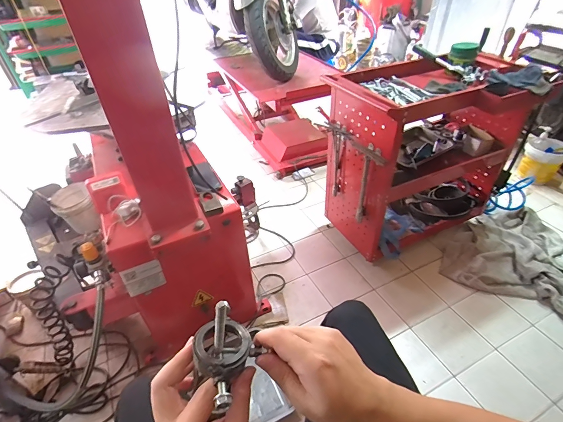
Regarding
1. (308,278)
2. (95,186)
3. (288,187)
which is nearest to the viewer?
(95,186)

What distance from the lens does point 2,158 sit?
2.26 m

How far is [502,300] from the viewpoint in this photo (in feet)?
4.27

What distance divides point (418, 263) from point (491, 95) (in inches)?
28.84

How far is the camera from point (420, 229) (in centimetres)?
147.1

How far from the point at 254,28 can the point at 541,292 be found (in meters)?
1.76

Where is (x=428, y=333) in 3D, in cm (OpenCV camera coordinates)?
(54.6, 45.5, 118.7)

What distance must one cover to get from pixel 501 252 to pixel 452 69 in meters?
0.83

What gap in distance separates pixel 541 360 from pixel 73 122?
1.73 metres

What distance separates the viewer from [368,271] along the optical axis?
1435 millimetres

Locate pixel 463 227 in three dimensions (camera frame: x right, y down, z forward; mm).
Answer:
(908, 86, 1621)

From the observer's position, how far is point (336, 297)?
1.32m

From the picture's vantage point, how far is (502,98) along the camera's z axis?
42.33 inches

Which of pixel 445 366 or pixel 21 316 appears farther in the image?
pixel 21 316

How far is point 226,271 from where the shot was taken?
1227mm

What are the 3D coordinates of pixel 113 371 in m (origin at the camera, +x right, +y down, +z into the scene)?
(-0.579, 0.554, 1.106)

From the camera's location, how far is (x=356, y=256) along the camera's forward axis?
149.3cm

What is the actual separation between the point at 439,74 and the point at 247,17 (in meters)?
0.97

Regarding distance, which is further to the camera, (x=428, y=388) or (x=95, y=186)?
(x=428, y=388)

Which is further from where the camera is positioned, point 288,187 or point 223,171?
point 223,171

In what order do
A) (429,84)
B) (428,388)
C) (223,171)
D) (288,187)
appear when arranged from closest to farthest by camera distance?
(428,388) < (429,84) < (288,187) < (223,171)

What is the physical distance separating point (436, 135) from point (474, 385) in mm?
1037

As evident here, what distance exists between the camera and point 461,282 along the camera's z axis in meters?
1.39
